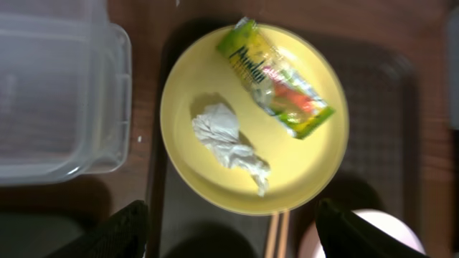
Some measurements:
How much lateral travel brings the tool tip in line with the yellow plate at pixel (203, 84), in inches? Return JSON. Use signs: + is left.
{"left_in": 1.1}

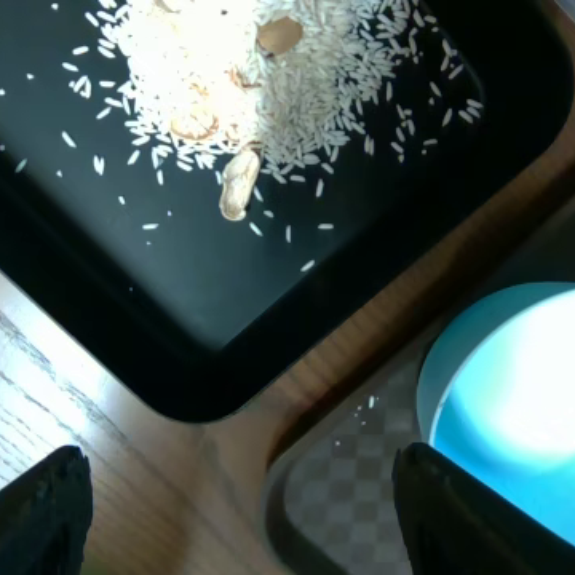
How much lateral travel brings the tool tip in line with the black tray at pixel (194, 310), in inches? Return JSON. Use signs: + is left.
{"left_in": 0.7}

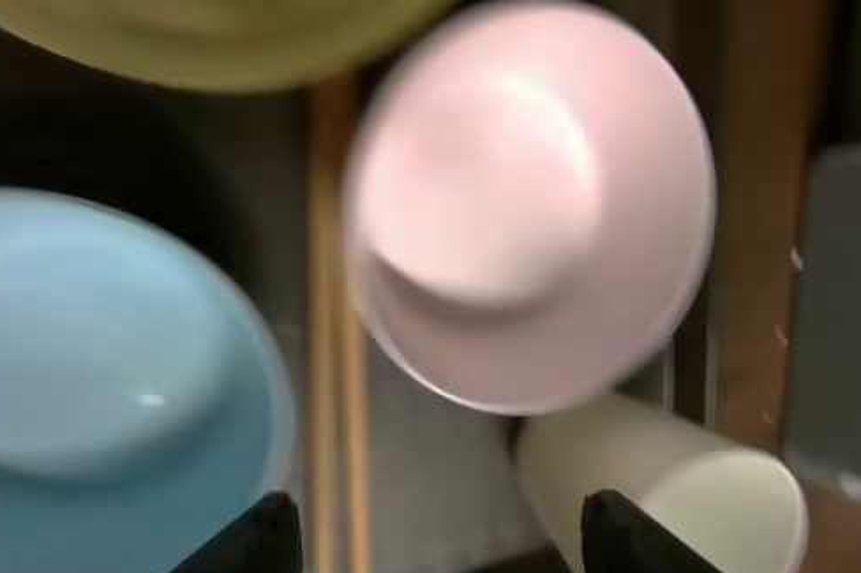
How much lateral travel brings the tool tip in line with the yellow plate at pixel (207, 44), in inches? Return JSON. Count left as positive.
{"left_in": 2.5}

